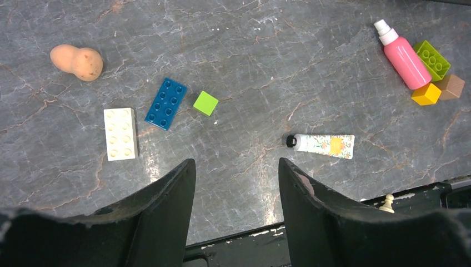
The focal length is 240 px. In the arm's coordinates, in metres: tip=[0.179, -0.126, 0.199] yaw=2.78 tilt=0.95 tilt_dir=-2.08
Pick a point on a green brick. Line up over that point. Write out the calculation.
Green brick: pixel (206, 102)
Going straight down, the gripper lands at: (210, 154)
Error right in the image ≈ -0.007 m
Error up in the image ≈ 0.067 m
Image right, in the arm's axes = (cos(yaw), sin(yaw)) = (cos(2.78), sin(2.78)) = (-0.935, 0.354)
Image up, in the arm's axes = (-sin(yaw), cos(yaw)) = (-0.354, -0.935)
Move = error right × image right + error up × image up = -0.007 × (-0.935, 0.354) + 0.067 × (-0.354, -0.935) = (-0.017, -0.065) m
Goal = tip + move = (0.179, -0.126) + (-0.017, -0.065) = (0.162, -0.191) m
Length of the move = √((-0.017)² + (-0.065)²) = 0.067 m
Lined up before the move (within 0.02 m)? 0.067 ≥ 0.02, so no
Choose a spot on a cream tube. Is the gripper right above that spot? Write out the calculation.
Cream tube: pixel (334, 146)
Going straight down, the gripper lands at: (210, 154)
Error right in the image ≈ 0.185 m
Error up in the image ≈ 0.010 m
Image right, in the arm's axes = (cos(yaw), sin(yaw)) = (cos(2.78), sin(2.78)) = (-0.935, 0.354)
Image up, in the arm's axes = (-sin(yaw), cos(yaw)) = (-0.354, -0.935)
Move = error right × image right + error up × image up = 0.185 × (-0.935, 0.354) + 0.010 × (-0.354, -0.935) = (-0.177, 0.056) m
Goal = tip + move = (0.179, -0.126) + (-0.177, 0.056) = (0.002, -0.070) m
Length of the move = √((-0.177)² + 0.056²) = 0.186 m
Lined up (within 0.02 m)? 0.186 ≥ 0.02, so no
